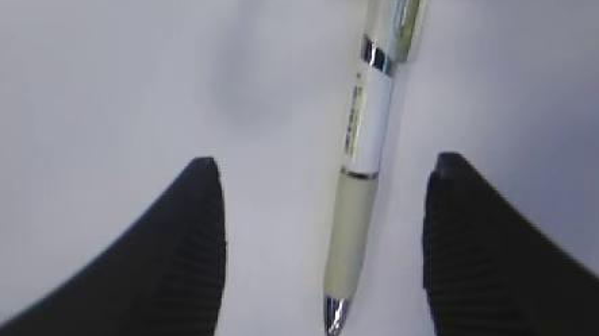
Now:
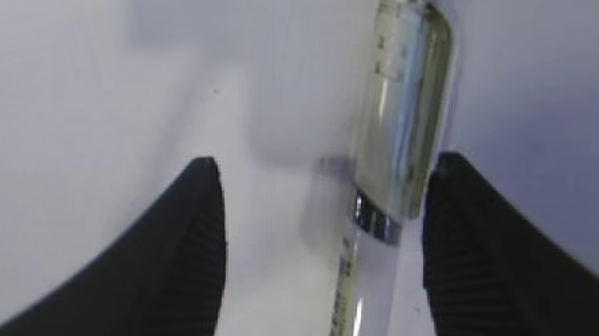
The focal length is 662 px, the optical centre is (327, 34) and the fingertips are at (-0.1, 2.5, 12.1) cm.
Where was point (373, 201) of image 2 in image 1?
[377, 46]
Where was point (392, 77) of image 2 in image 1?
out of view
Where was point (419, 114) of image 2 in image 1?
out of view
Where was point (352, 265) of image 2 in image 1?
[362, 88]
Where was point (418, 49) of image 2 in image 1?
out of view
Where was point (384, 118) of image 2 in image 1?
out of view
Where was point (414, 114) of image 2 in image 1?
out of view
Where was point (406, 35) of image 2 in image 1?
out of view
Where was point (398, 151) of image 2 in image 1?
[395, 11]
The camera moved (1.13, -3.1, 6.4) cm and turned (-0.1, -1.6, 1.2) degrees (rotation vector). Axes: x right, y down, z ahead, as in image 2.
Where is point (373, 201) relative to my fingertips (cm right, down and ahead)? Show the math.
Same point in image 1: (377, 46)
Lens distortion: small
Corrected for the turn = (377, 46) rotated by (0.1, 1.6, -1.2) degrees = (396, 44)
Disparity in y = 44 - 201 = -157 px
Pixels from centre = 44 - 34 = 10 px
Depth = (focal length * move down - pixels from centre * move ahead) / disparity = (662 * (-3.1) - 10 * 6.4) / (-157) = (-2052.2 - 64) / (-157) = -2116.2 / (-157) = 13.5 cm
Right of the camera = (x - centre x) * depth / focal length = (373 - 327) * 13.5 / 662 = 0.9 cm
Down from the camera = (y - centre y) * depth / focal length = (201 - 34) * 13.5 / 662 = 3.4 cm
From the fingertips = (right, down, depth) - fingertips = (0.9, 3.4, 13.5) - (-0.1, 2.5, 12.1) = (1.0, 0.9, 1.4) cm
Would closing now pinch that exact spot? maybe
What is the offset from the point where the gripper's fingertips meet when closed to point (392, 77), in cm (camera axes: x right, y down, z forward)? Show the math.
Same point in image 1: out of view, so can't triangulate
Depth by eye: about 13.0 cm
Right of the camera = (x - centre x) * depth / focal length = (392 - 327) * 13.0 / 662 = 1.3 cm
Down from the camera = (y - centre y) * depth / focal length = (77 - 34) * 13.0 / 662 = 0.8 cm
From the fingertips = (right, down, depth) - fingertips = (1.3, 0.8, 13.0) - (-0.1, 2.5, 12.1) = (1.4, -1.7, 0.9) cm
Would closing now pinch that exact spot? maybe
